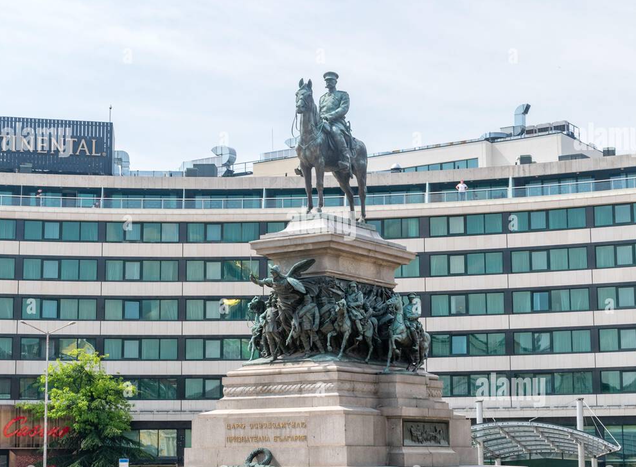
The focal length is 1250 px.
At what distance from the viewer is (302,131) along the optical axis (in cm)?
3314

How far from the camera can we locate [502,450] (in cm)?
5539

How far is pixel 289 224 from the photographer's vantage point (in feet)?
108

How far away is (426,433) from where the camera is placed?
31.2 metres

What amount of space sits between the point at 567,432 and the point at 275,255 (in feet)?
85.6

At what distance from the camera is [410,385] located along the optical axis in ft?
103

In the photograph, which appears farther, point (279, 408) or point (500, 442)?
point (500, 442)

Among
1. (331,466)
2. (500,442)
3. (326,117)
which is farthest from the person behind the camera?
(500,442)

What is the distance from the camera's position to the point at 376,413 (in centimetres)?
3017

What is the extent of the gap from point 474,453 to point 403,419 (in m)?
3.46

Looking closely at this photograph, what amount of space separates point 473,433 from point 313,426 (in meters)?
24.4

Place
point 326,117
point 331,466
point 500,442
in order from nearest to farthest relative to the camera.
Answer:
point 331,466, point 326,117, point 500,442

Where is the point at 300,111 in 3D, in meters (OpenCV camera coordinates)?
(-0.46, -3.19, 32.59)

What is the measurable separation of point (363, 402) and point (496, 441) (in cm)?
2609

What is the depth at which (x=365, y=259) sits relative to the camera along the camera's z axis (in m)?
33.0

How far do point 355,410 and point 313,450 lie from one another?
1377mm

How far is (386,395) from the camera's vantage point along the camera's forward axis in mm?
31029

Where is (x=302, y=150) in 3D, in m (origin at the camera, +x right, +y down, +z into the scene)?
(-0.40, -2.23, 33.51)

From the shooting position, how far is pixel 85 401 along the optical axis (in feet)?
254

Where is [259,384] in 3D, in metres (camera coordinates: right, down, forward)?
(-1.45, 3.77, 31.09)

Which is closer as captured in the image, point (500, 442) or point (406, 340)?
point (406, 340)

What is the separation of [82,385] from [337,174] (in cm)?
4824
